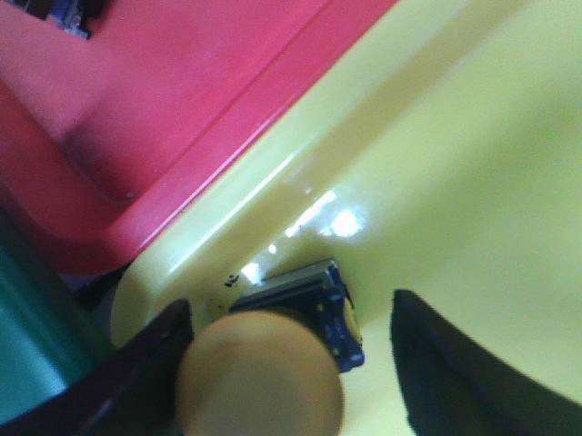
Question: From the wrist camera view, how far is the yellow tray at (423, 168) from the fingertips? No need to be exact.
Answer: Around 79 mm.

Question: Is the gripper lined up with the red tray at (122, 122) to within 50 mm? Yes or no?
Answer: No.

Question: Robot self-check: advance 200 mm in gripper direction; still short of the red tray at (122, 122)? Yes or no?
Answer: No.

